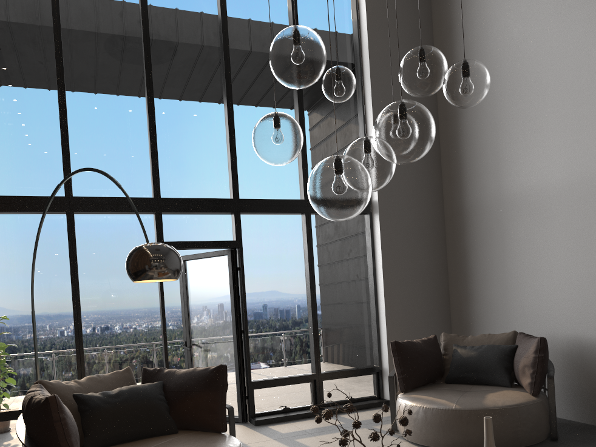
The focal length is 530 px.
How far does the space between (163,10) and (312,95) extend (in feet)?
6.13

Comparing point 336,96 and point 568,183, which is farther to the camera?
point 568,183

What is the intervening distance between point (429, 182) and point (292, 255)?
6.59 feet

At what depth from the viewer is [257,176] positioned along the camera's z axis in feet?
20.6

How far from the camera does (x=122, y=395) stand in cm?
364

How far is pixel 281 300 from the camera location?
614 centimetres

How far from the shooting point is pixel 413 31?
7077 mm

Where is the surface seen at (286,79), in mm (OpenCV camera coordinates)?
(-48, -578, 2283)

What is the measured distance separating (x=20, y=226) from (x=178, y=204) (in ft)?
5.06

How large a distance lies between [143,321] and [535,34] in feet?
16.1

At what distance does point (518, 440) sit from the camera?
4.05 metres

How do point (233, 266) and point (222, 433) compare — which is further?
point (233, 266)

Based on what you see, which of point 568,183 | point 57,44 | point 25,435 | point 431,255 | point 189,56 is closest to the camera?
point 25,435

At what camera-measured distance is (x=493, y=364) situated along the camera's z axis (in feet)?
15.8

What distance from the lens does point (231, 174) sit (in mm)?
6062

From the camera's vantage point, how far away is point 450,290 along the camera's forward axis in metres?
6.69

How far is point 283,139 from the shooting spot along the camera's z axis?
8.05ft

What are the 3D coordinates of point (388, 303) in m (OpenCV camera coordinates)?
(1.10, 0.96, 6.35)

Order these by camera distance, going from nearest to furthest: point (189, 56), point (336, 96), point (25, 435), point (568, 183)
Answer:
point (336, 96) < point (25, 435) < point (568, 183) < point (189, 56)

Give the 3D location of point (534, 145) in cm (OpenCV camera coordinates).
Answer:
(239, -78, 554)

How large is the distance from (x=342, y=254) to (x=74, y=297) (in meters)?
3.07

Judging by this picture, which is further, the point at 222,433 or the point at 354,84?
the point at 222,433

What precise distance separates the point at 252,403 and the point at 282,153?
3988 millimetres
